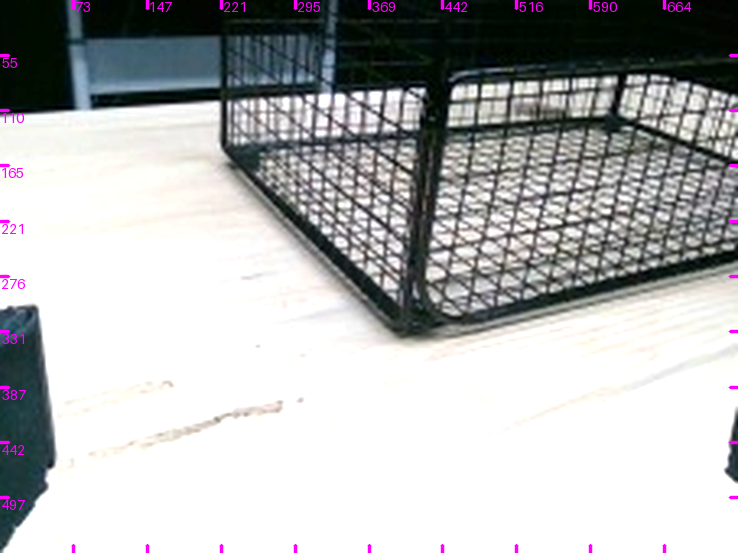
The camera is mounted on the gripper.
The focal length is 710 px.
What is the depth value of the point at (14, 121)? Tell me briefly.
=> 44.0 cm.
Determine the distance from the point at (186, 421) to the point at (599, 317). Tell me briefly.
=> 17.2 cm or so.
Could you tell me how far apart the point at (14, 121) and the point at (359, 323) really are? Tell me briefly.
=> Roughly 30.5 cm in a straight line.
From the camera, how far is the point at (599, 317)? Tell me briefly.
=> Depth: 29.3 cm.
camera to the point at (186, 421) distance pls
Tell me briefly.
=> 21.1 cm or so.
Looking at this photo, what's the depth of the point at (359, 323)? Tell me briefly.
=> Looks like 27.1 cm.
